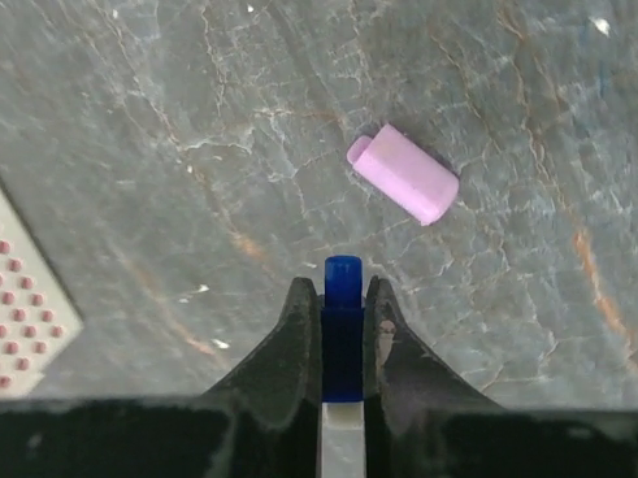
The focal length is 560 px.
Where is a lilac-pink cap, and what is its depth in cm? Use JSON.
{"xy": [393, 164], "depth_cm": 21.8}
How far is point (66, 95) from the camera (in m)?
0.294
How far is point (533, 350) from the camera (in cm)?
26.5
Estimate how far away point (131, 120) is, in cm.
28.4
